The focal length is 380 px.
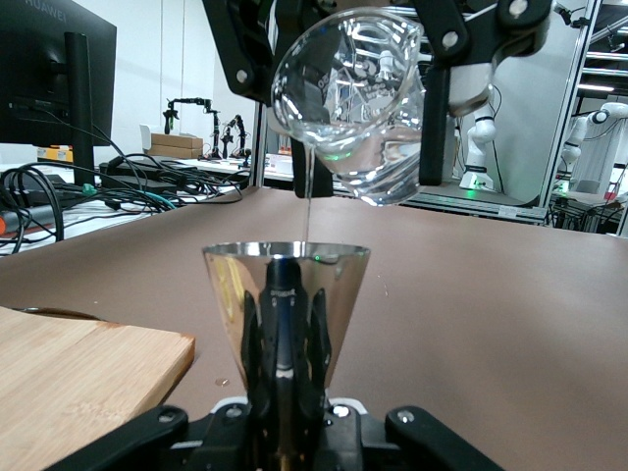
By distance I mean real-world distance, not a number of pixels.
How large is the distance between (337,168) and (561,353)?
11.95 inches

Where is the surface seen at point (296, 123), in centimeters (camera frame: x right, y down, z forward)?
(-1.2, -6.7, 21.7)

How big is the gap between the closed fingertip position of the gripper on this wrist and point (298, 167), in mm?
127

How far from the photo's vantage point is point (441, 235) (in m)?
0.883

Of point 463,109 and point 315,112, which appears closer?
point 463,109

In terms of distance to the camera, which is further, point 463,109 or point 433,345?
point 433,345

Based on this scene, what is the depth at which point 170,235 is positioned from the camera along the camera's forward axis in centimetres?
61.3

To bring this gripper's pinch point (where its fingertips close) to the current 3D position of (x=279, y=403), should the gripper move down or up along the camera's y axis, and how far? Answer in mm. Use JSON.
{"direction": "up", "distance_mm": 18}

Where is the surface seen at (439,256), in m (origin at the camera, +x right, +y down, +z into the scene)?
(0.219, 0.031, 0.683)

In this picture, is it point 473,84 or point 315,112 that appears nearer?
point 473,84

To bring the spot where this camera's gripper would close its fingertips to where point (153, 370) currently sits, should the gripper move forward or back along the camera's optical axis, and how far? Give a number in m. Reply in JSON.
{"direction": "forward", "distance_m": 0.078}

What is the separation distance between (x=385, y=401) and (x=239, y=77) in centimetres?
22.8

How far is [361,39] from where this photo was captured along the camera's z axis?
0.210 m

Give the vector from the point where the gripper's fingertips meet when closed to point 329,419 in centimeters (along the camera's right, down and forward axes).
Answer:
(1.4, -0.8, -5.0)

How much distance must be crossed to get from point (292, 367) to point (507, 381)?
276 millimetres

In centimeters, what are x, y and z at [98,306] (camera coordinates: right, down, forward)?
(-20.2, 6.2, 34.9)

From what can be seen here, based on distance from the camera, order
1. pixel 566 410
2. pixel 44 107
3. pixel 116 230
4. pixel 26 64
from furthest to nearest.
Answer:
pixel 44 107
pixel 26 64
pixel 116 230
pixel 566 410

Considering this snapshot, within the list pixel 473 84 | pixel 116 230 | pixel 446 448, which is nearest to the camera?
pixel 446 448

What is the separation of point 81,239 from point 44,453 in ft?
1.417

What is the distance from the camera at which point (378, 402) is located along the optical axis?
0.867ft

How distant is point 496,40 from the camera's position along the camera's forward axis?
0.162 metres

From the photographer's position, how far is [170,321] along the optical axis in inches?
13.40

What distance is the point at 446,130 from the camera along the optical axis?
19.6 centimetres

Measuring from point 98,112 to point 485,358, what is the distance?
99.9 centimetres

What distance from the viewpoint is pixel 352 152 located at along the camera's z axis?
0.226 metres

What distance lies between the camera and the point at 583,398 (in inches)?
11.70

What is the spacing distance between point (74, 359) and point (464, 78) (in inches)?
10.95
